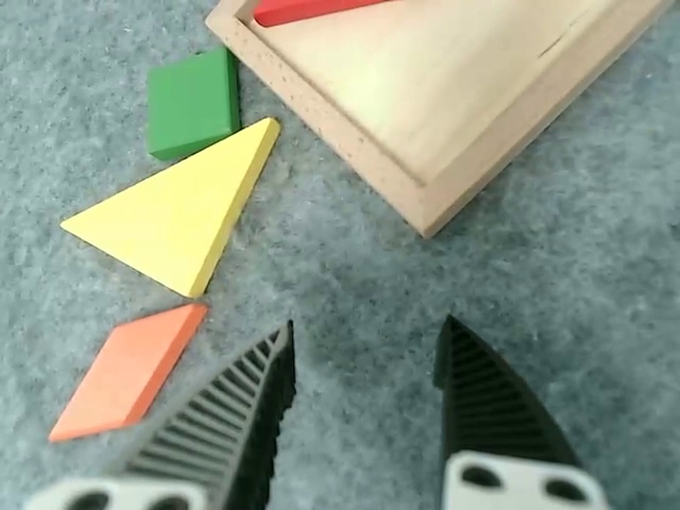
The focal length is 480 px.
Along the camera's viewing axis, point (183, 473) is 7.8 centimeters out.
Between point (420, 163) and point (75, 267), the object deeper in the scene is point (75, 267).
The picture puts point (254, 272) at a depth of 16.8 centimeters.
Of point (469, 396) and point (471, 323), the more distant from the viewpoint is point (471, 323).
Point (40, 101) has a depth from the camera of 21.9 centimeters.
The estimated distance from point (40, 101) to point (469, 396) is 22.6 centimeters.
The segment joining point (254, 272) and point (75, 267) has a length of 8.1 centimeters.
